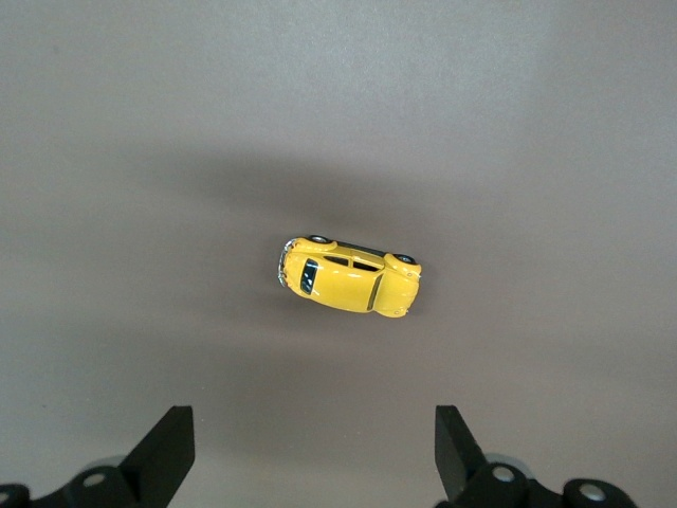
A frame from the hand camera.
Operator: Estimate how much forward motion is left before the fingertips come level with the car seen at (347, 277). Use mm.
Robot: About 126 millimeters.
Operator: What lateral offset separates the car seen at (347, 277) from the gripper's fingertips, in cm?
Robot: Right by 1.4 centimeters.
